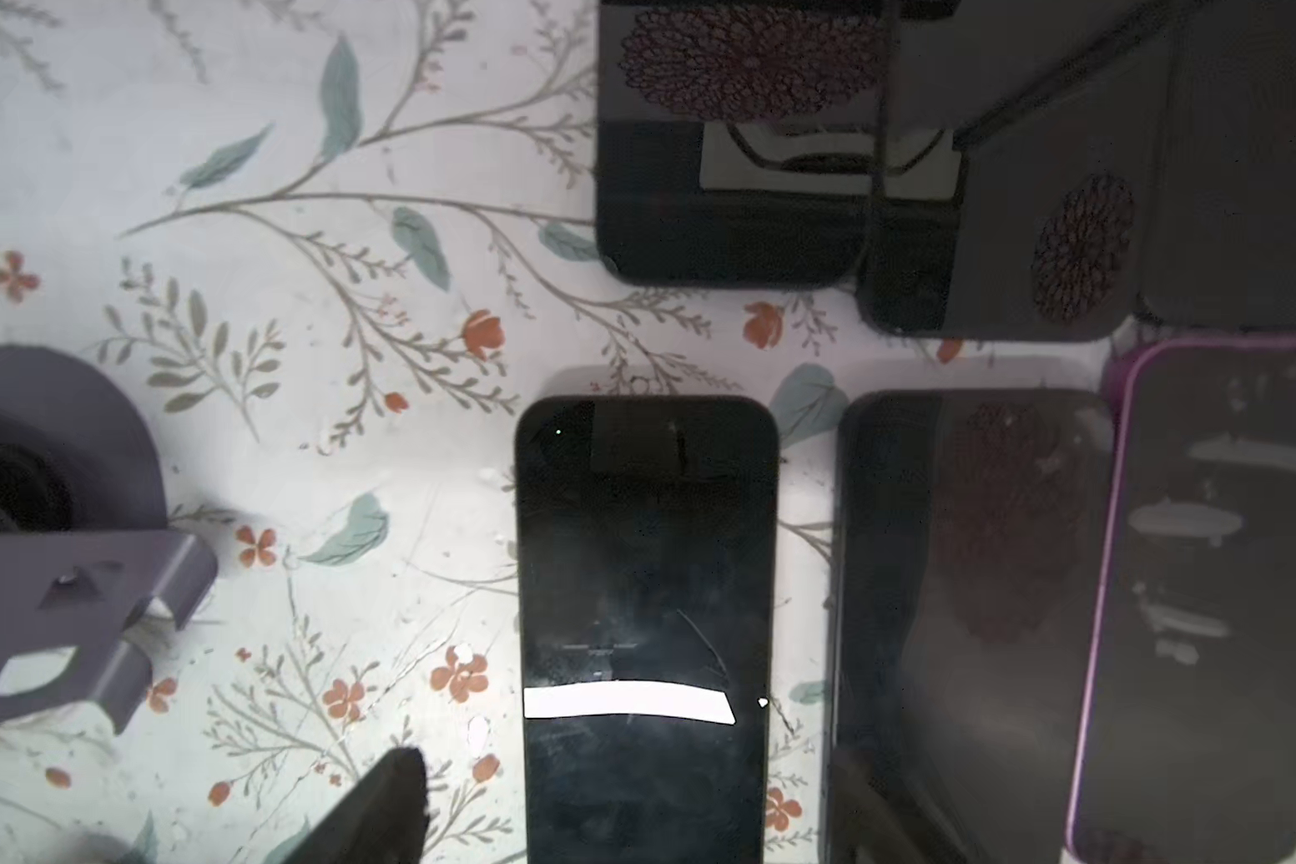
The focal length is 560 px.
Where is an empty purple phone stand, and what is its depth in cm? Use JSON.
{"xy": [6, 600], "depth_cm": 12.5}
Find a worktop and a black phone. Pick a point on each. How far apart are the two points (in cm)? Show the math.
Worktop: pixel (352, 323), depth ≈ 15.4 cm
Black phone: pixel (642, 653), depth ≈ 16.3 cm
Offset across the image ≈ 11.9 cm
Depth offset = 16.3 - 15.4 = 0.9 cm
Distance = √(offset across the image² + depth offset²) = √(11.9² + 0.9²) = 11.9 cm
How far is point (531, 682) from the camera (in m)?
0.162
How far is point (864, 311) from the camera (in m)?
0.152
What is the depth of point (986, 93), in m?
0.140
